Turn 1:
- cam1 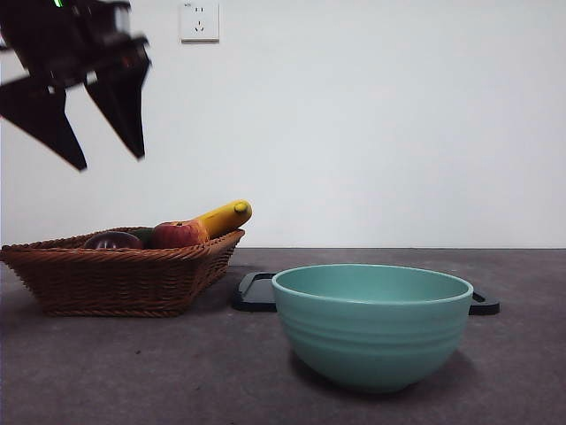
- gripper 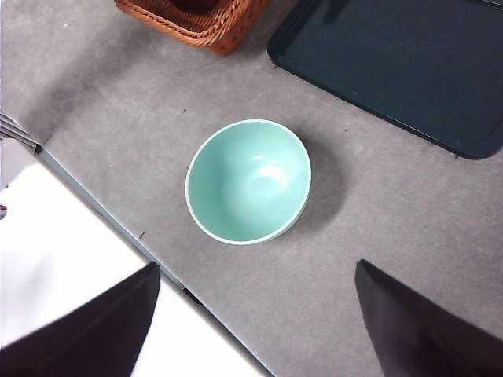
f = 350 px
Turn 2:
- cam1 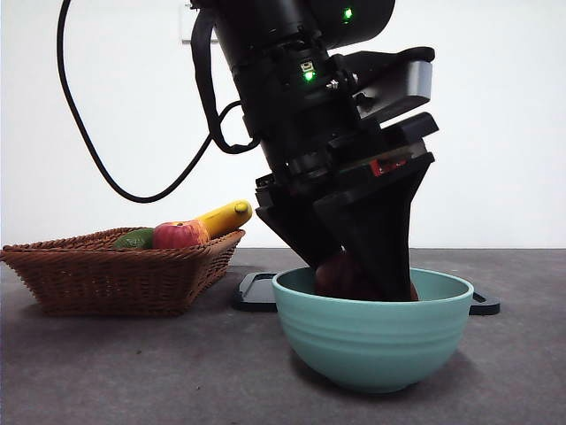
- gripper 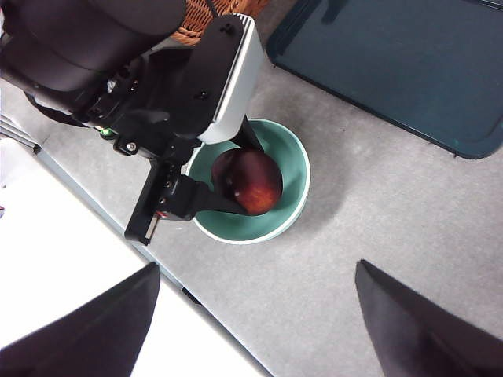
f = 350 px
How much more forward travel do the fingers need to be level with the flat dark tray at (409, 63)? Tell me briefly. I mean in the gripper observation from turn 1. Something like 27.8 cm.
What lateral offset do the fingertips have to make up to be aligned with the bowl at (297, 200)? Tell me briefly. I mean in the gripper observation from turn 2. About 3.6 cm to the right.
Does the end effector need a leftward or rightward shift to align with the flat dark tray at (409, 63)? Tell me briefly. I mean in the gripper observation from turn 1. The flat dark tray at (409, 63)? right.
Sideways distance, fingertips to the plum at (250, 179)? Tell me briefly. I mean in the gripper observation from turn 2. It comes to 0.7 cm to the left.
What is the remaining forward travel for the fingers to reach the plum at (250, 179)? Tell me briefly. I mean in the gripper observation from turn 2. I'd say 16.3 cm.
